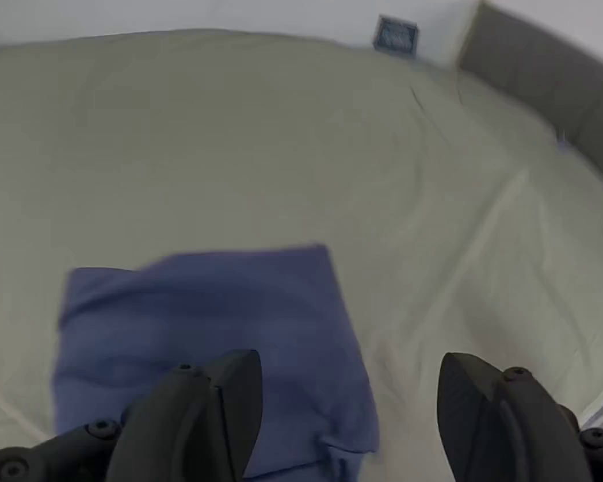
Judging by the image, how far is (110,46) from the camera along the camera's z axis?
2.135 ft

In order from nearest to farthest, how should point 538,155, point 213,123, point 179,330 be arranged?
point 179,330, point 213,123, point 538,155

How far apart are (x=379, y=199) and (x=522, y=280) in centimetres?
21.2

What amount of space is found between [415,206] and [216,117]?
315mm

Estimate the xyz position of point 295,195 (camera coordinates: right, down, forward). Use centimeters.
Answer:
(-0.7, -5.2, 36.9)

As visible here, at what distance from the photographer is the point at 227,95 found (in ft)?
1.685

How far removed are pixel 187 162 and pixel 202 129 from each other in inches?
3.21

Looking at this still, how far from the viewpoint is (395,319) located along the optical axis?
0.923 feet

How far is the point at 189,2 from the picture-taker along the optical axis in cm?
81.8

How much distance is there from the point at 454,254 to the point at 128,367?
0.346 metres

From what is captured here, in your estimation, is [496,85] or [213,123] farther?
[496,85]

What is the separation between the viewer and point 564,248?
1.328 feet

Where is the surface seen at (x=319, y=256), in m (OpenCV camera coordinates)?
(0.016, 0.015, 0.309)

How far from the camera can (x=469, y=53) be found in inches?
39.53

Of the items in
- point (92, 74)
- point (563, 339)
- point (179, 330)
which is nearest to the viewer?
point (179, 330)

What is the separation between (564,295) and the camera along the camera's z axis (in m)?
0.336

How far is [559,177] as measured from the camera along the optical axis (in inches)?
21.86

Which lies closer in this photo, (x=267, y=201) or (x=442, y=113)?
(x=267, y=201)

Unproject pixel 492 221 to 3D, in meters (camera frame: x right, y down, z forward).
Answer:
(0.272, -0.026, 0.411)

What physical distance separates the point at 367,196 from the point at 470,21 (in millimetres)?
1147

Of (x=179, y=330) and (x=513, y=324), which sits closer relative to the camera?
(x=179, y=330)

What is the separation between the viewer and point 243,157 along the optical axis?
39.9 centimetres

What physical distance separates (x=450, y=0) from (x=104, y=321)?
4.707 ft
